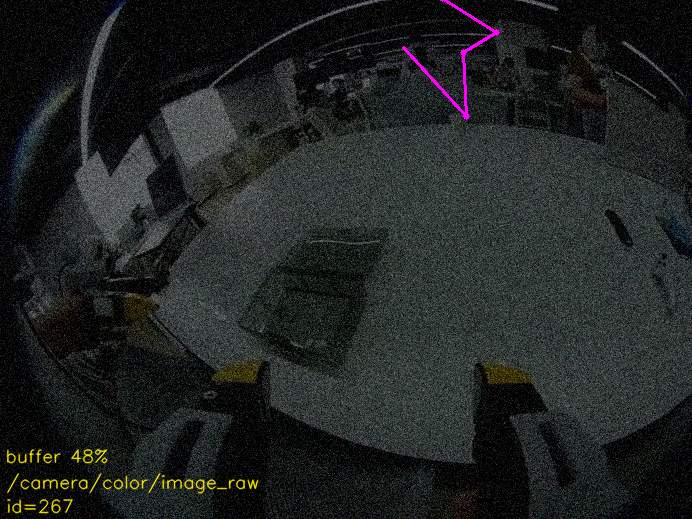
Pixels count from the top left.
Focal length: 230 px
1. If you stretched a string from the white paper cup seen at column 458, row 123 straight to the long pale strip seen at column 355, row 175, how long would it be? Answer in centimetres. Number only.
49.1
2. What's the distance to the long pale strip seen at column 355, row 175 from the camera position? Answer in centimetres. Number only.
64.9
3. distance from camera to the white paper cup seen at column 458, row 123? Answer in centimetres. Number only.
70.9
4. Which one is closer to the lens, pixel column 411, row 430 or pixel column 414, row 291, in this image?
pixel column 411, row 430
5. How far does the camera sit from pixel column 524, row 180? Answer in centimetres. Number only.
43.2
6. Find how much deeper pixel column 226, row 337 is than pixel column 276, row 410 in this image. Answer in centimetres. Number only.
10.1
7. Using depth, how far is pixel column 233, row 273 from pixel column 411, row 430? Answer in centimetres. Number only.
47.5
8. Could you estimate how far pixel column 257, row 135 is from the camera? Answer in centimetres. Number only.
370.5
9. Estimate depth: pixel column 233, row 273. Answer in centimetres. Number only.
46.9
